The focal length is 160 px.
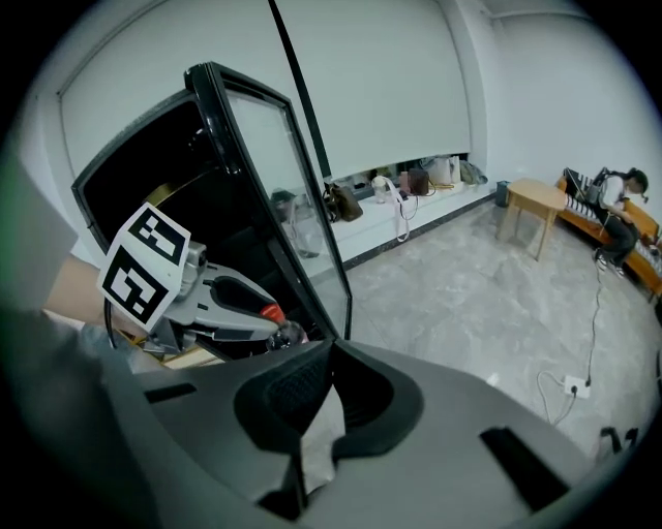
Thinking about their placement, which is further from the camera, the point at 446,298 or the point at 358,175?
the point at 358,175

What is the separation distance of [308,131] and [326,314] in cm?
109.2

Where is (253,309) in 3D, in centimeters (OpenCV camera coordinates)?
(-11.1, 6.4, 20.0)

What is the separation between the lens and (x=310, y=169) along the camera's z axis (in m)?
0.528

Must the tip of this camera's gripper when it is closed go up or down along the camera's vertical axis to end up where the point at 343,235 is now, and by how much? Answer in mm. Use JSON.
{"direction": "up", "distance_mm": 247}

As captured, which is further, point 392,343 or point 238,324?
point 392,343

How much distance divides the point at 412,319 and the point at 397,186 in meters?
1.103

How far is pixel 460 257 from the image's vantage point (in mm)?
991

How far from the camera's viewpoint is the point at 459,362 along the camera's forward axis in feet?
1.755

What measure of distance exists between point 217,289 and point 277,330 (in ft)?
0.290

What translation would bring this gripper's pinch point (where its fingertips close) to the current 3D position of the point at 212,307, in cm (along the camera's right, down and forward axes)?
(-11.5, -0.9, 2.5)

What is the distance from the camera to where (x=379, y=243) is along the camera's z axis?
3.906ft

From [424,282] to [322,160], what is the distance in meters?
1.062

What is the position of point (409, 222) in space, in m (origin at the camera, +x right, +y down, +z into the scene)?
(0.600, -0.326, 1.149)

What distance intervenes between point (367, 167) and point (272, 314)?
118.3 cm

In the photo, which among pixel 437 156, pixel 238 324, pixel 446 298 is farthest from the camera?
pixel 437 156

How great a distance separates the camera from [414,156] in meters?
1.081

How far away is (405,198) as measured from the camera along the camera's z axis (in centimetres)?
104.5

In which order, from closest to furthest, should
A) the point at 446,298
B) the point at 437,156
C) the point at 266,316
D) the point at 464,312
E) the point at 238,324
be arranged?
the point at 238,324 → the point at 266,316 → the point at 464,312 → the point at 446,298 → the point at 437,156

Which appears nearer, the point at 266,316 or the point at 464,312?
the point at 266,316

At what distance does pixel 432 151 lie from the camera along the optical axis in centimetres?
110.1

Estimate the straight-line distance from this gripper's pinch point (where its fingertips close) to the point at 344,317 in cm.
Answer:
77.3

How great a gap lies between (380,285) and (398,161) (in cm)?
98.9

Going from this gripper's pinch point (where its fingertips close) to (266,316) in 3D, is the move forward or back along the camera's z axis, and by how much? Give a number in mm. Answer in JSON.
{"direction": "forward", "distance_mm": 72}

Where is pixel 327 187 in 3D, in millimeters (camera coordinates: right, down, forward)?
(-40, -506, 975)

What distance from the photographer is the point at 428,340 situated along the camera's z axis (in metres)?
0.667

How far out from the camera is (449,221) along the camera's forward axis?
1372 millimetres
